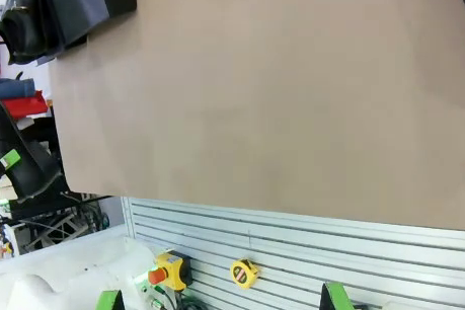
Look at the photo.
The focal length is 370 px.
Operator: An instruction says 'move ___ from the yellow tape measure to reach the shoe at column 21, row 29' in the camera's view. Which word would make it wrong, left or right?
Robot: right
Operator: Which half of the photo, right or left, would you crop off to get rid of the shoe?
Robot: left
